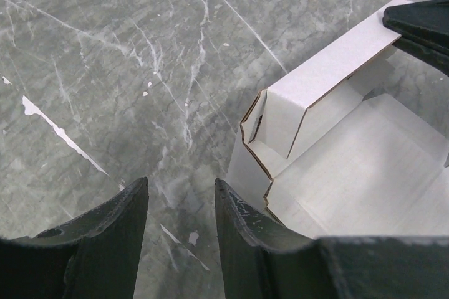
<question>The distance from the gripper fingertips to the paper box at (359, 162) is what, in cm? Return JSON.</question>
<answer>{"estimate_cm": 14.8}</answer>
